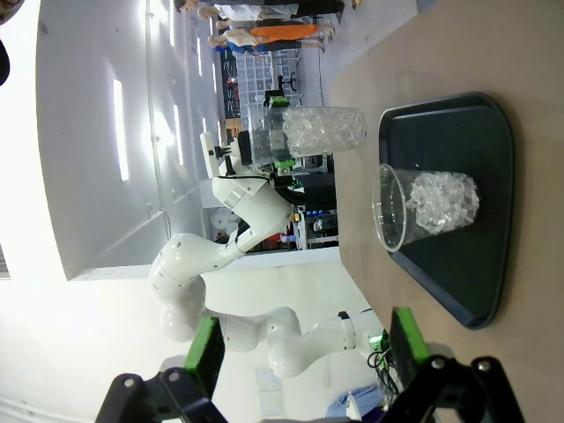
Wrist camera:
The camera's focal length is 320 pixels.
Operator: How far is point x=261, y=28 beyond point x=92, y=337 as seen from the camera (metres)? Number only.
Robot: 1.55
Operator: When you look at this picture and think about how far things are from the camera, which would you say is nearer, point x=162, y=174 or point x=36, y=285?
Robot: point x=36, y=285
Operator: Guess how far point x=81, y=399 is from the lens. Answer in metres. Number only.
Robot: 2.08
Operator: Estimate the distance between the camera and point x=137, y=171. Answer in metres. Number only.
Robot: 3.32
Operator: What's the depth to point x=233, y=102 (metres)? Number only.
Robot: 6.69
Operator: How much distance lies between point x=81, y=399 and point x=92, y=337, point to point (metres)? Number only.
Robot: 0.80
